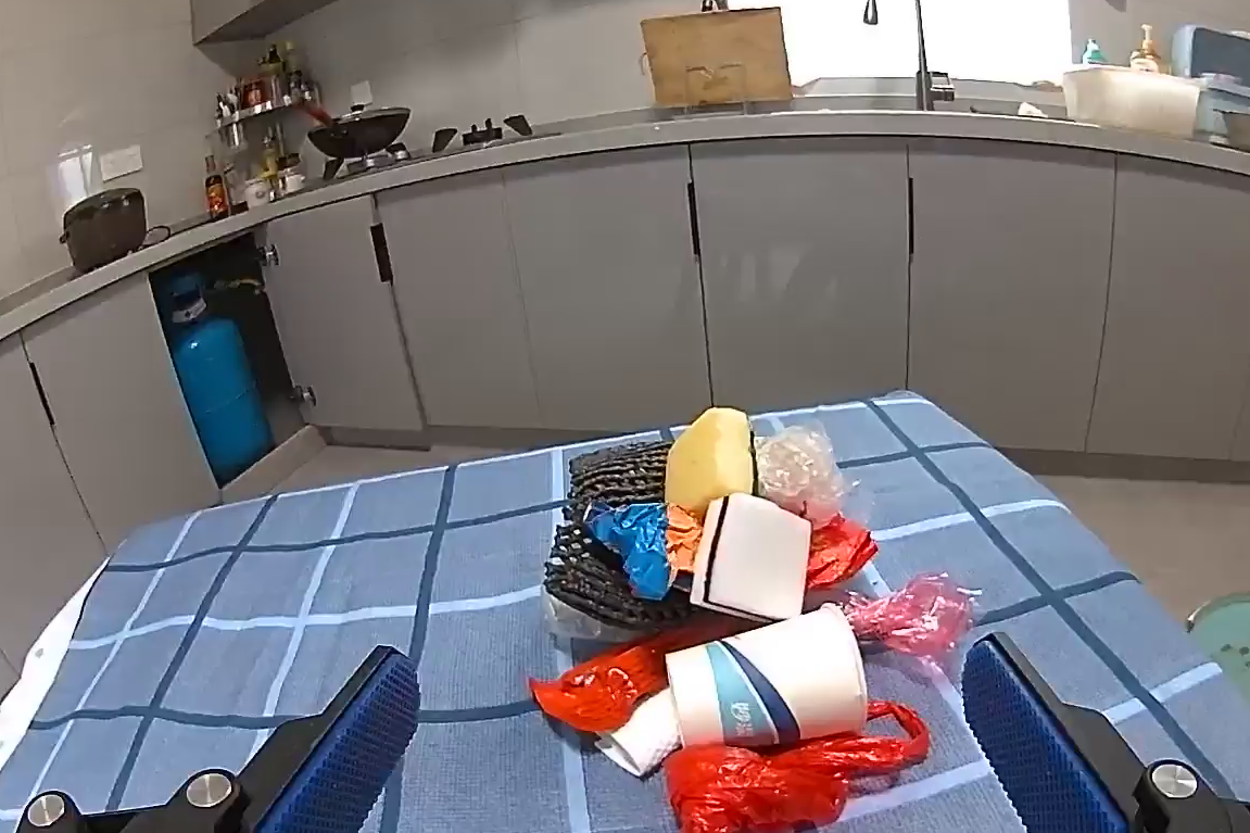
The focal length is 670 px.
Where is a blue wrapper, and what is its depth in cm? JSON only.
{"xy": [634, 531], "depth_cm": 33.3}
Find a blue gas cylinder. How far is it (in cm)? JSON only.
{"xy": [217, 385], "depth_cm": 156.5}
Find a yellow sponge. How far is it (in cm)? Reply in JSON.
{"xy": [712, 453], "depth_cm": 37.6}
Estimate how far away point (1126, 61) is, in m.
1.28
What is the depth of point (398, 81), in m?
1.84
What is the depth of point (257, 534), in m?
0.55
